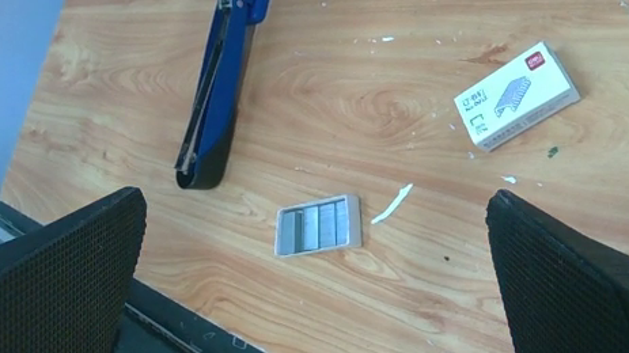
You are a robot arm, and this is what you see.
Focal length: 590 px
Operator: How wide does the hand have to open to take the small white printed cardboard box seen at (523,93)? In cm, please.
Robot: ~3.3 cm
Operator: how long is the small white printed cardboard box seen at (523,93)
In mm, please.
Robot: ~55 mm
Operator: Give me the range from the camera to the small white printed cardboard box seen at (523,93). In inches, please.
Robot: ~11.2 in
